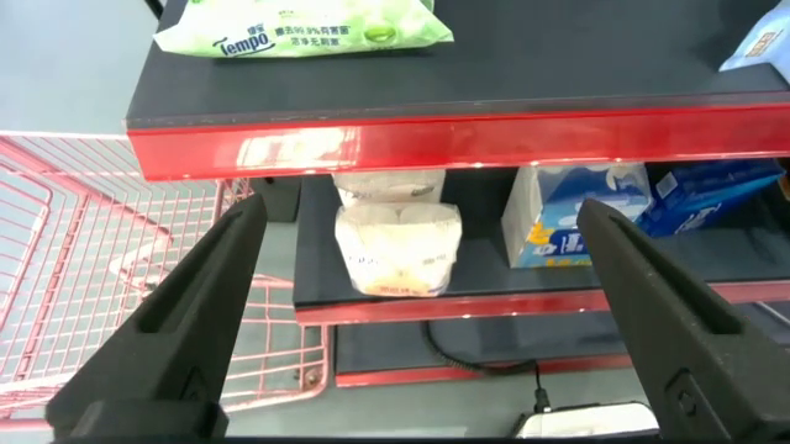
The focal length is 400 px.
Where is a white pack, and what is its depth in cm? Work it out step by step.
Location: (399, 238)
Endpoints: (341, 249), (456, 249)
Apparent size = 456 − 341 = 115 px
Actual size ≈ 14.8 cm
Depth = focal length × actual size / apparent size = 400 × 14.8 / 115 = 51.5 cm
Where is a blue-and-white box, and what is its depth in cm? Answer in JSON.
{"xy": [552, 189], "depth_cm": 48.6}
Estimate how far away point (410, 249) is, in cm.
51.4
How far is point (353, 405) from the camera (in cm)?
105.8
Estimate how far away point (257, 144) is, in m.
0.282
